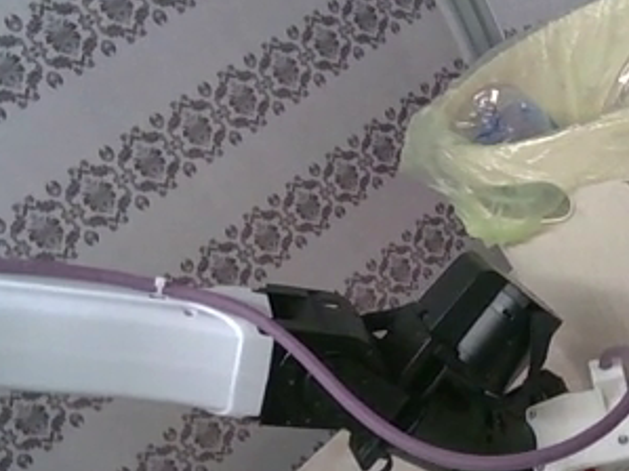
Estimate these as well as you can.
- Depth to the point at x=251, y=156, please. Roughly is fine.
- ~91 centimetres
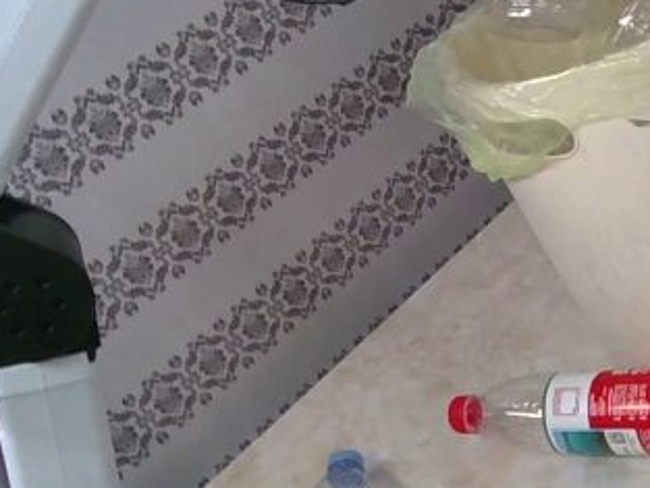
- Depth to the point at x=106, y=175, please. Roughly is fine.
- ~84 centimetres
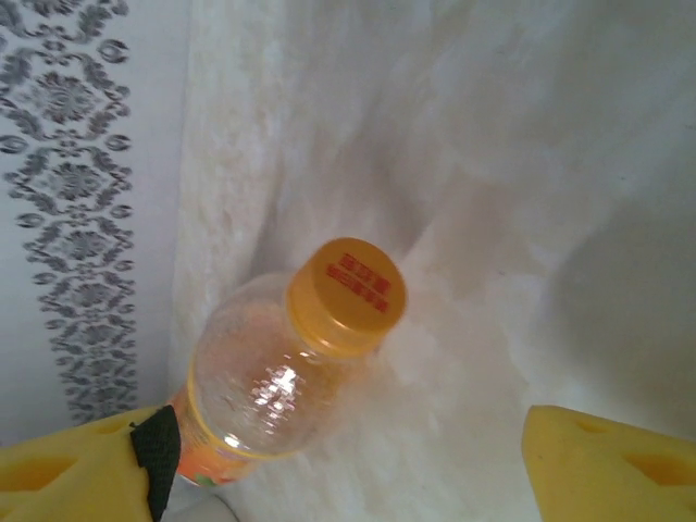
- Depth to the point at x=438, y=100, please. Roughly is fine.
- ~12 centimetres
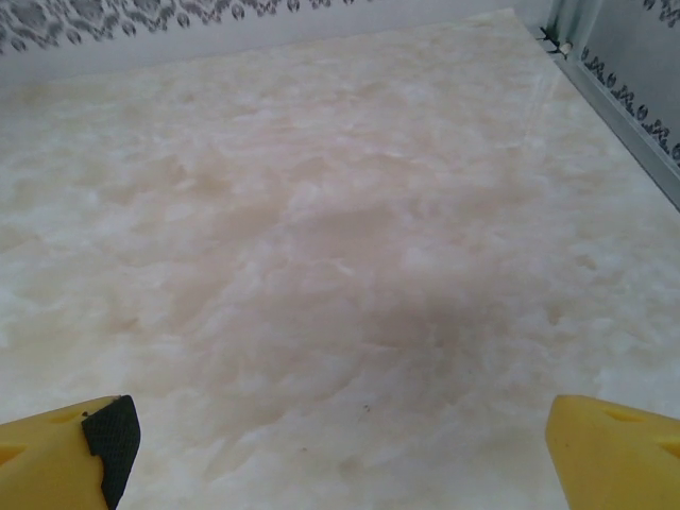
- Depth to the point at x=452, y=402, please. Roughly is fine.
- ~22 centimetres
